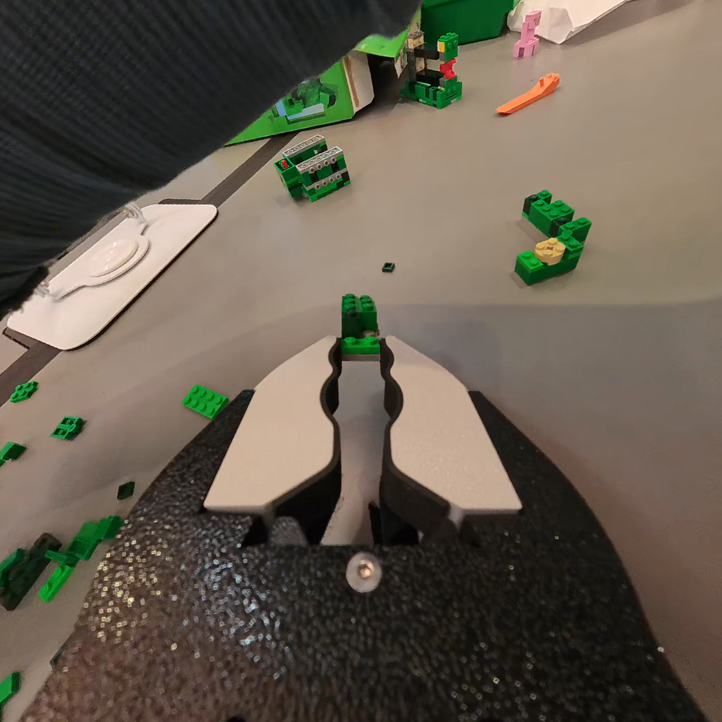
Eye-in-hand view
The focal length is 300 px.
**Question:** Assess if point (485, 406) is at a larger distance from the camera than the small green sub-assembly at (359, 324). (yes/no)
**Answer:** No

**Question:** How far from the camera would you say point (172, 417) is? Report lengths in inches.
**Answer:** ~8.2 in

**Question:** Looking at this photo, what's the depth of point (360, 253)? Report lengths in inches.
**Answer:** ~10.2 in

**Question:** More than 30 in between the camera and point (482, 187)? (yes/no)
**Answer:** No

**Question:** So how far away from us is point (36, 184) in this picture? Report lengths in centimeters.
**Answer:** ~8.7 cm

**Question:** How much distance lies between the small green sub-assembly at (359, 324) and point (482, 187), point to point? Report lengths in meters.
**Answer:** ~0.223 m

